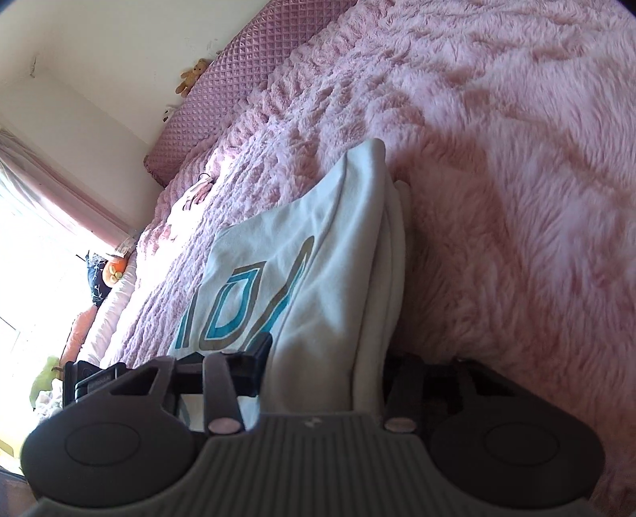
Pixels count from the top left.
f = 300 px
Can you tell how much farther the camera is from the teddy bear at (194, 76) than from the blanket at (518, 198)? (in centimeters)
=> 162
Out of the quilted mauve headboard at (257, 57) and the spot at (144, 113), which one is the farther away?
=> spot at (144, 113)
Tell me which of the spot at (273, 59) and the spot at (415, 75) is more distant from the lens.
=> spot at (273, 59)
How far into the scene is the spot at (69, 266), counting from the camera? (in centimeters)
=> 191
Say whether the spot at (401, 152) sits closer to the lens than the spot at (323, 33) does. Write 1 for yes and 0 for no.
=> 1
